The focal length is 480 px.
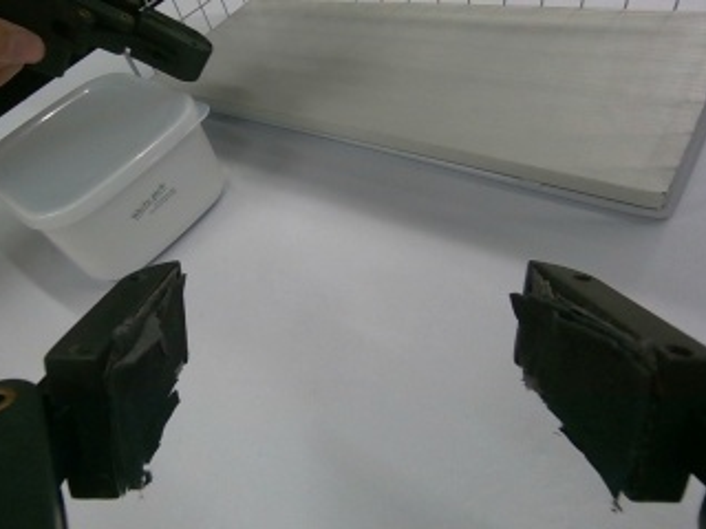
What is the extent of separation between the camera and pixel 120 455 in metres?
0.066

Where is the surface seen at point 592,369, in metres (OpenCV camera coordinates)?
(0.039, 0.017, 0.081)

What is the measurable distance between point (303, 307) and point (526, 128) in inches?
5.95

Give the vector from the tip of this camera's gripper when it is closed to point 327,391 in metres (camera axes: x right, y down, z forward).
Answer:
(-0.010, 0.046, 0.093)

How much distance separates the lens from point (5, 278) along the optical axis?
0.982ft

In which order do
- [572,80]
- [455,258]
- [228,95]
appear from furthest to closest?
[228,95] → [572,80] → [455,258]

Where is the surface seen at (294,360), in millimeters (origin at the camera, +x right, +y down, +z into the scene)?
(-27, 44, 218)

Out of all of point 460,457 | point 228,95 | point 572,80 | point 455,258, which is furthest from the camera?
point 228,95

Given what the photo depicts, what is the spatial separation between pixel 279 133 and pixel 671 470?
0.303 metres

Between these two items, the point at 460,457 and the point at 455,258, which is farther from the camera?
the point at 455,258

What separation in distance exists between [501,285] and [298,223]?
115mm

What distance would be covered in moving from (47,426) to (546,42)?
0.335 m

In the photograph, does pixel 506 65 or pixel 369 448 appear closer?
pixel 369 448

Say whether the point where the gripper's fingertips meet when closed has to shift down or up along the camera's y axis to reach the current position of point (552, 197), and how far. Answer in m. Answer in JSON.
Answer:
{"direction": "up", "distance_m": 0.042}

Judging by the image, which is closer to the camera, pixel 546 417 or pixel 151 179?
pixel 546 417

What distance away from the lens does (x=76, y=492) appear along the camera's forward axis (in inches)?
2.62

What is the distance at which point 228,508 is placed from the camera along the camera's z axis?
183 mm

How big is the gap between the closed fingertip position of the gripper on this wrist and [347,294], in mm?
123

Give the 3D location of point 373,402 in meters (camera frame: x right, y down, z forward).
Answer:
(0.008, 0.057, 0.198)

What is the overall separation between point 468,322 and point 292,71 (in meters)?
0.242

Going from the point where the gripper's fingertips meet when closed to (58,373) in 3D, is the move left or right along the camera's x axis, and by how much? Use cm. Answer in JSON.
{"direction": "left", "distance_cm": 3.9}

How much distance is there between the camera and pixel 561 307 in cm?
8.8

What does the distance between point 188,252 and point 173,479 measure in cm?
13.0

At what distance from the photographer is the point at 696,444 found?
71mm

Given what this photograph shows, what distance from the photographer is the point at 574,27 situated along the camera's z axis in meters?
0.311

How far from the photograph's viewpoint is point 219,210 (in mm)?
295

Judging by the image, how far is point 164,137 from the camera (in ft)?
0.798
